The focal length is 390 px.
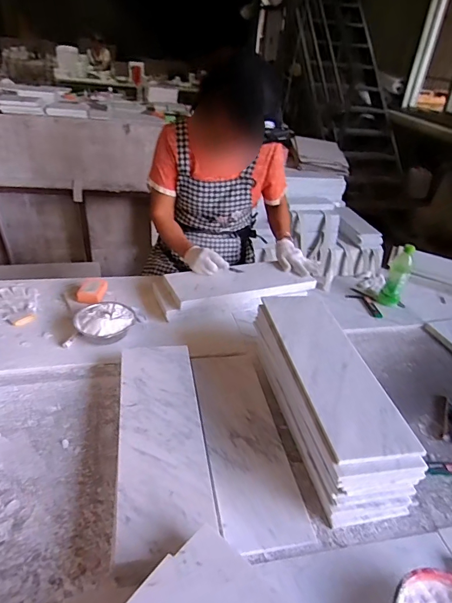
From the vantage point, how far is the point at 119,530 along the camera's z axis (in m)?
0.582

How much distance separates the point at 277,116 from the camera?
1065 millimetres

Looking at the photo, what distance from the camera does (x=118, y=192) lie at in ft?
6.273

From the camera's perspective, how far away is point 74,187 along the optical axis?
1839mm

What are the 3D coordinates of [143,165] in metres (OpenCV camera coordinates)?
(-0.393, -0.648, 1.879)

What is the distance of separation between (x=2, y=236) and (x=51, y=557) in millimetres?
1797

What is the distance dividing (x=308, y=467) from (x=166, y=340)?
0.489 meters

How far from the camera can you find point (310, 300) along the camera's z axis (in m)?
0.970

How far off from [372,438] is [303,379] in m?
0.156

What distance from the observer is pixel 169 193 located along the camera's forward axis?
130.3 cm

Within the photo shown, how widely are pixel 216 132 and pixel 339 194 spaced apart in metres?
1.462

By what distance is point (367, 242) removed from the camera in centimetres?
235.3

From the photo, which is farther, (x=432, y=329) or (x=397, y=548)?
(x=432, y=329)

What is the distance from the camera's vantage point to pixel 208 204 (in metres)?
1.317

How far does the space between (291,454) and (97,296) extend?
672 millimetres

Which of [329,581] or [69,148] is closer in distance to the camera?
[329,581]

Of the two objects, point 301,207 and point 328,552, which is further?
point 301,207

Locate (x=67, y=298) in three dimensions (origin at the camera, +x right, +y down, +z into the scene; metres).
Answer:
(-0.454, -0.009, 1.127)

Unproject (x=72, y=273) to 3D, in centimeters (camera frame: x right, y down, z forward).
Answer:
(-80.2, -14.5, 205.6)

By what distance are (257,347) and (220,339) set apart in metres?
0.108

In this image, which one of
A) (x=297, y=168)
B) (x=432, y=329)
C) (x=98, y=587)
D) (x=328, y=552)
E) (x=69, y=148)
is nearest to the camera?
(x=98, y=587)

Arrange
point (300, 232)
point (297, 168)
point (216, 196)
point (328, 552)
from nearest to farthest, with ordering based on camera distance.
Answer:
point (328, 552), point (216, 196), point (300, 232), point (297, 168)

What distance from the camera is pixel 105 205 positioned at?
2011 millimetres
